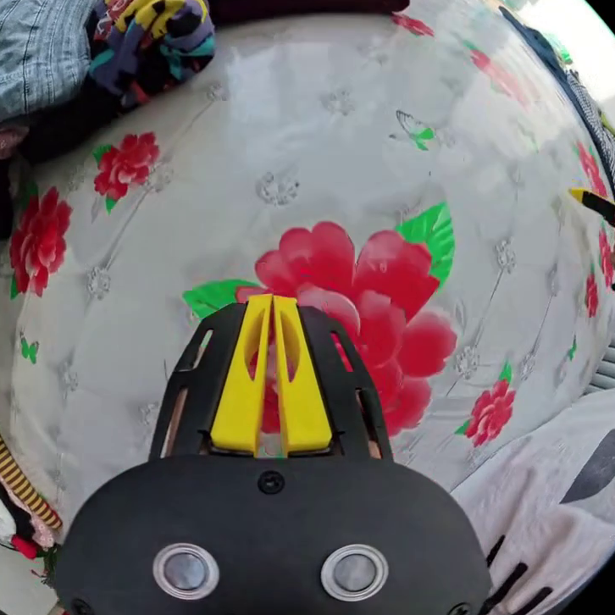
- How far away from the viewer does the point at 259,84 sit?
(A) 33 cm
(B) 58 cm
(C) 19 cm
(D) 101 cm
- C
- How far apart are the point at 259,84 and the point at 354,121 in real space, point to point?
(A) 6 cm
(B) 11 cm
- B
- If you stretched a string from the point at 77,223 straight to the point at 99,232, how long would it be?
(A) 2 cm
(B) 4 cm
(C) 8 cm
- B
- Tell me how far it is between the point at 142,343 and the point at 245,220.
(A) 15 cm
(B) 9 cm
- A
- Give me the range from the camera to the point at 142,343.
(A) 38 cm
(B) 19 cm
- B
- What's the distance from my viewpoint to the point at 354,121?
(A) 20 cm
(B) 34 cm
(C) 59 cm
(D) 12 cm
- A
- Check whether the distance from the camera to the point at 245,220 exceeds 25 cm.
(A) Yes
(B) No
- B
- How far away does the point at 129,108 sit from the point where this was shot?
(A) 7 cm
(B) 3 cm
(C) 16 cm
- C
